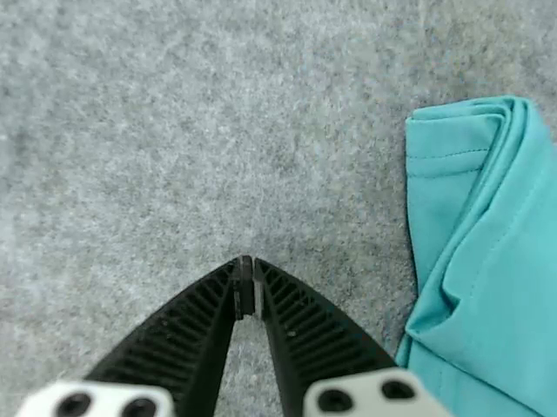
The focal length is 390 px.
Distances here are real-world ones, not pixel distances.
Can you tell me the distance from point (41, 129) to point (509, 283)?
0.167 metres

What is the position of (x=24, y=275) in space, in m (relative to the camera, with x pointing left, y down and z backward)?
(0.083, 0.025, -0.136)

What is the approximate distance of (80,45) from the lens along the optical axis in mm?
134

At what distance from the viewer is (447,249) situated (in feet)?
0.440

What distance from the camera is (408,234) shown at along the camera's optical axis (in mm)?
145

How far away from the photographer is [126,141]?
0.136 m

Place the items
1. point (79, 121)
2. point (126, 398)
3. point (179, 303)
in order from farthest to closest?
point (79, 121), point (179, 303), point (126, 398)

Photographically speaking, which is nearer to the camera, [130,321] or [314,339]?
[314,339]

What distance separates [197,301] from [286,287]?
2.5cm

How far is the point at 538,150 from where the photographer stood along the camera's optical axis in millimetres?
131

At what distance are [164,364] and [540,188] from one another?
0.129 metres

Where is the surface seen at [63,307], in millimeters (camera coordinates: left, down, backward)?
(70, 36, -137)

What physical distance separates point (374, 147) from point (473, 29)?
2.29 inches

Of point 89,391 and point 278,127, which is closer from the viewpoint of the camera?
point 89,391

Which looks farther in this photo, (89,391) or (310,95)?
(310,95)

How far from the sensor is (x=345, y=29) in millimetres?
141

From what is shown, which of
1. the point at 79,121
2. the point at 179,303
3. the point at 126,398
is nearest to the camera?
the point at 126,398

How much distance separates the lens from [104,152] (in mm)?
135

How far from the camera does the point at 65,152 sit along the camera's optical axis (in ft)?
0.442

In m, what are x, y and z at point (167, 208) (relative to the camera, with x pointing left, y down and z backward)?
(0.035, 0.002, -0.138)

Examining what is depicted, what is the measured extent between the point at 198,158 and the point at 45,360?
88mm

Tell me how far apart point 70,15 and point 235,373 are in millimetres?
136

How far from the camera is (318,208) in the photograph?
14.1cm
